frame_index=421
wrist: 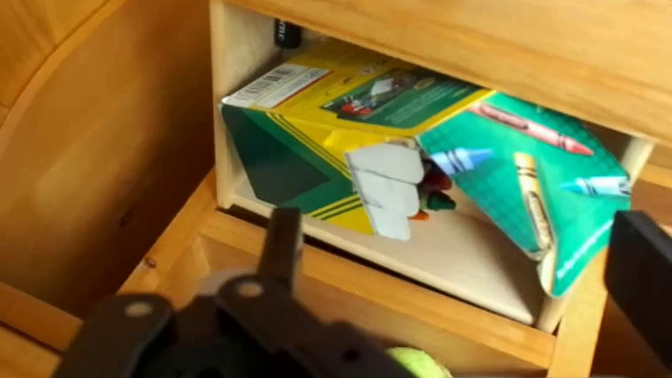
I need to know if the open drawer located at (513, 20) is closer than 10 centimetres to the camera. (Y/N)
N

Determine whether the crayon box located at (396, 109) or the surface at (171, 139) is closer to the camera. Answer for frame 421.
the crayon box located at (396, 109)

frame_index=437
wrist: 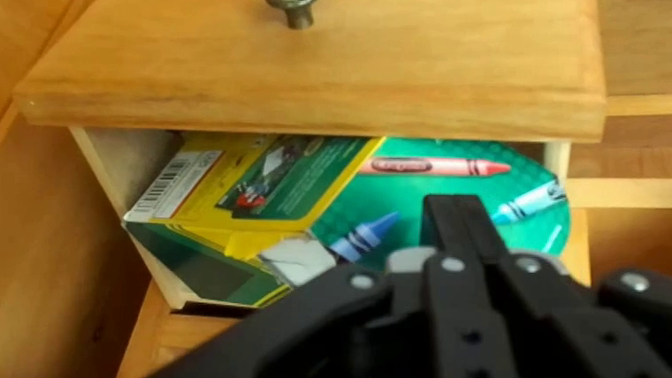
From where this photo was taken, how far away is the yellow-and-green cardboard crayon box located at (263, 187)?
~24.2 centimetres

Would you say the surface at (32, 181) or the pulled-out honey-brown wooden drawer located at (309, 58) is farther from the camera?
the surface at (32, 181)

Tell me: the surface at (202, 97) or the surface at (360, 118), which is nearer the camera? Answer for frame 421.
the surface at (360, 118)

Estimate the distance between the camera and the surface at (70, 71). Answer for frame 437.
~24.2 centimetres

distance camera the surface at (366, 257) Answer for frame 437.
~20.0 centimetres

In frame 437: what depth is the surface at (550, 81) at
~19.7 centimetres

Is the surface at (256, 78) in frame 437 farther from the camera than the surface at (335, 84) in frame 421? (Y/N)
N

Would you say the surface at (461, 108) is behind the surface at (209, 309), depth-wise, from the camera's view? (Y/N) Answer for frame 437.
N

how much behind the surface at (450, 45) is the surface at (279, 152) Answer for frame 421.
~5.5 centimetres

